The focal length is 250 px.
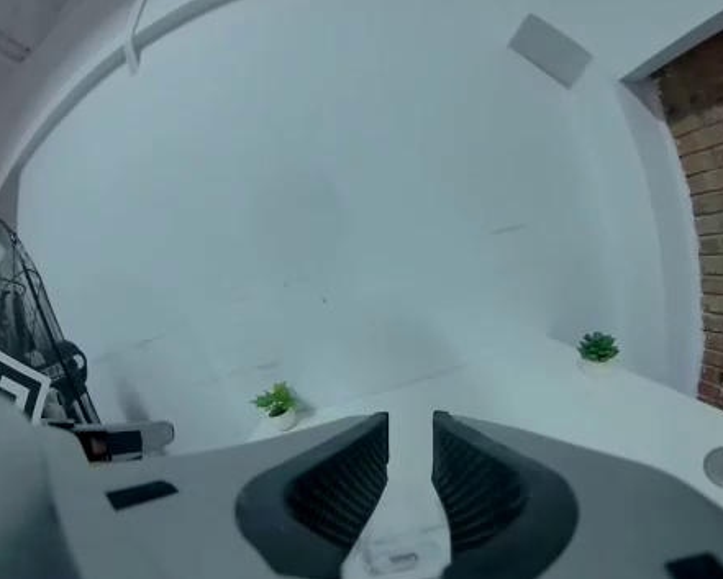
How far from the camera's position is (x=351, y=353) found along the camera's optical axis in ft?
1.86

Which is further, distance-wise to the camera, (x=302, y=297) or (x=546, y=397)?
(x=302, y=297)

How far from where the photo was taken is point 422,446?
347 mm

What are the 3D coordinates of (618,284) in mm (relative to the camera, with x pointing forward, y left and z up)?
(468, -715, 16)

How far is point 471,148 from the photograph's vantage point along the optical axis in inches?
20.03

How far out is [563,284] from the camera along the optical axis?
1.663 feet

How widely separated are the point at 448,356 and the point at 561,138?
2.214ft

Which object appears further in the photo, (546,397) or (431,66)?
(431,66)

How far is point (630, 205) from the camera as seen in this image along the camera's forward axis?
38.7 centimetres

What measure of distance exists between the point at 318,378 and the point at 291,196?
1.387ft

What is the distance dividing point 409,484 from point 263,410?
44.5 centimetres

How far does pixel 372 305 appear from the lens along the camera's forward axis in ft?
1.82

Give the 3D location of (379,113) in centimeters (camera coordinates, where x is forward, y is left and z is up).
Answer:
(52.3, -2.7, 41.8)

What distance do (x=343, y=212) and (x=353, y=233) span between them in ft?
0.17

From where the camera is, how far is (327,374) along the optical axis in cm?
57.5

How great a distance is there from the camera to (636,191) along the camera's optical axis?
35.8 centimetres
